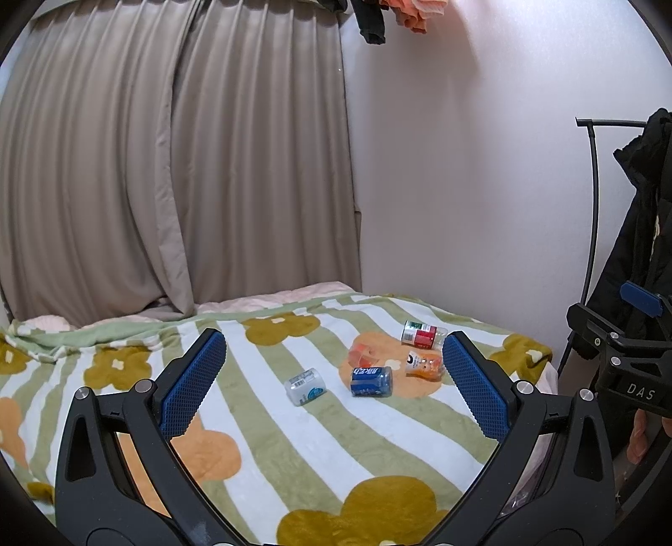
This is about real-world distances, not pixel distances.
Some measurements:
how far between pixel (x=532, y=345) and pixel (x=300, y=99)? Somewhere around 1384 millimetres.
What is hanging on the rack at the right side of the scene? A black jacket
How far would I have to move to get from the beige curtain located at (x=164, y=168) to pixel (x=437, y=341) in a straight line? Around 1069 millimetres, point to point.
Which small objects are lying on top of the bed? There are four small can-like containers: one mostly white, one blue, one orange, and one with red and white on it.
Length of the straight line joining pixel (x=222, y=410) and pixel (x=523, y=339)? My estimate is 720 millimetres.
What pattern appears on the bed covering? It has green and white stripes with large orange and mustard-coloured flowers.
